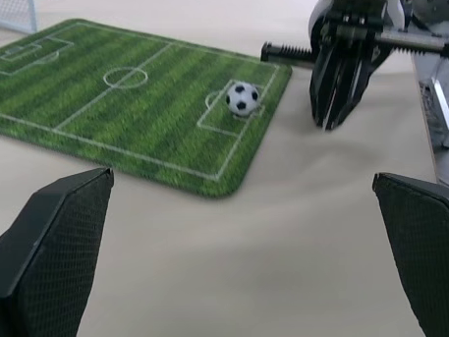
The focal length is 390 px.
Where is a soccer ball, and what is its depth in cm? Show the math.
Location: (243, 96)
Endpoints: (227, 91), (257, 106)
Apparent size = √((257 − 227)² + (106 − 91)²) = 34 px
Real size ≈ 2.3 cm
Depth = focal length × real size ÷ apparent size = 390 × 2.3 ÷ 34 = 26.4 cm
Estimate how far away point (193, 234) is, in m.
0.18
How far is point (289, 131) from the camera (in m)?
0.26
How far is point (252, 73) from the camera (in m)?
0.32
